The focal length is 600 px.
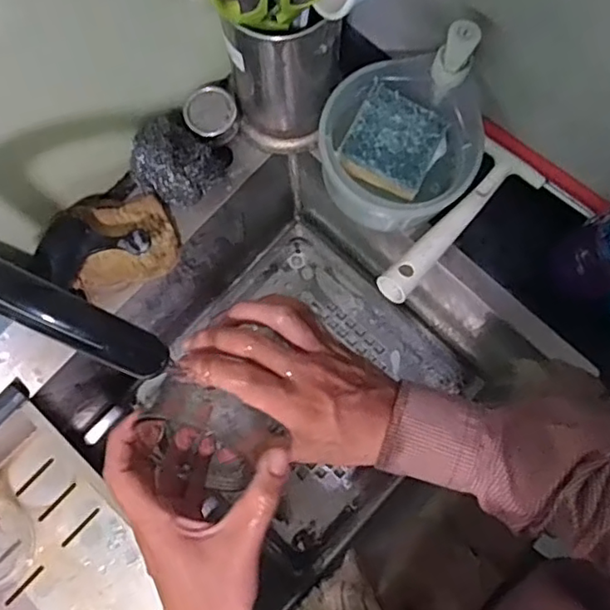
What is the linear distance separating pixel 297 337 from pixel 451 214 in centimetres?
24.1

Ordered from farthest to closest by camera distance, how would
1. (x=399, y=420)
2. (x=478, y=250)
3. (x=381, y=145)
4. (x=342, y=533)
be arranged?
1. (x=342, y=533)
2. (x=478, y=250)
3. (x=381, y=145)
4. (x=399, y=420)

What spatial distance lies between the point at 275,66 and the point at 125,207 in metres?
0.188

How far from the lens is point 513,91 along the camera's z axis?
50.5 cm

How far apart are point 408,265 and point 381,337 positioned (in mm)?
237

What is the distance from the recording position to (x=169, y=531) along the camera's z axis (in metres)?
0.372

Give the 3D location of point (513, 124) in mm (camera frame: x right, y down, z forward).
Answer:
(189, -164, 542)

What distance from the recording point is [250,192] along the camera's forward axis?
0.635 m

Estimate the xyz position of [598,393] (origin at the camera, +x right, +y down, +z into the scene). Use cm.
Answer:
(27.1, 8.2, 55.2)

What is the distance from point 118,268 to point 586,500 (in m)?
0.422

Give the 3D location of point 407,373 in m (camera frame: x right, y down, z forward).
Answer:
(0.127, 0.085, 0.743)

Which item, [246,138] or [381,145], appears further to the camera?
[246,138]

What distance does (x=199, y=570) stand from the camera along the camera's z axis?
370 mm

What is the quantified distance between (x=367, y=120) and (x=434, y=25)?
0.099 m

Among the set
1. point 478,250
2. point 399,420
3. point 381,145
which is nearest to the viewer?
point 399,420

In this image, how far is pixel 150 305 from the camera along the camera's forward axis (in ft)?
2.090

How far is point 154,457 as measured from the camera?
1.381ft

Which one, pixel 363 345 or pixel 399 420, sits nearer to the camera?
pixel 399 420

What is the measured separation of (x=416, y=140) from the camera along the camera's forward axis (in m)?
0.516

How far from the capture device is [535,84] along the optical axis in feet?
1.570

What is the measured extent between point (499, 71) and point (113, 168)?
360 mm

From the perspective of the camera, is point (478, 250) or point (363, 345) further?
point (363, 345)

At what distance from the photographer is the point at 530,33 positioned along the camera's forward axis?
0.448 m
